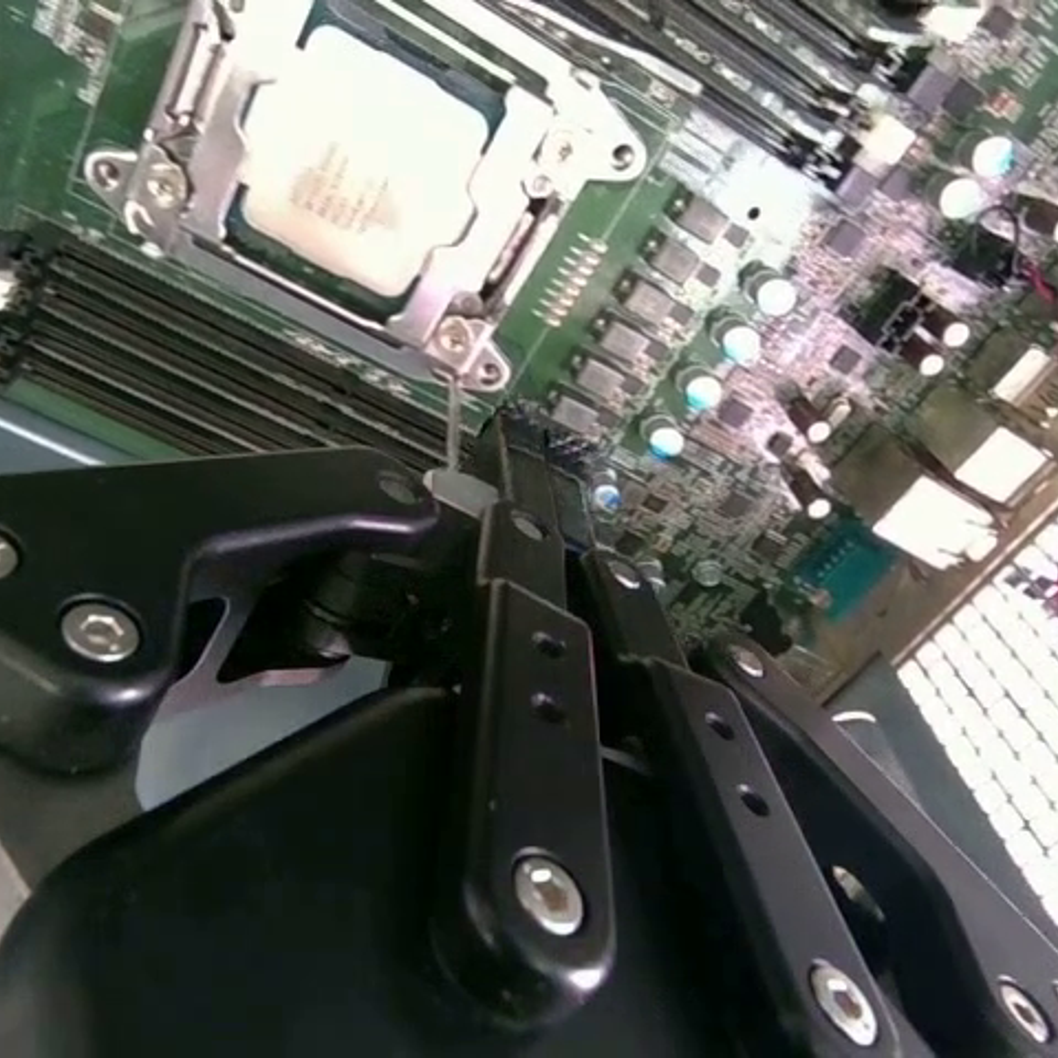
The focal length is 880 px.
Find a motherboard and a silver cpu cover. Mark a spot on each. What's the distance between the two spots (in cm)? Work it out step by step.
Motherboard: at (726, 236), depth ≈ 19.2 cm
Silver cpu cover: at (417, 197), depth ≈ 18.1 cm
Difference in the image plane ≈ 6.8 cm
Depth difference = 19.2 - 18.1 = 1.1 cm
Distance = √(difference in the image plane² + depth difference²) = √(6.8² + 1.1²) = 6.9 cm
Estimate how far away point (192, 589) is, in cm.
8.5
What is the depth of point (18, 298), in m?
0.187
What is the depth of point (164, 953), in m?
0.054
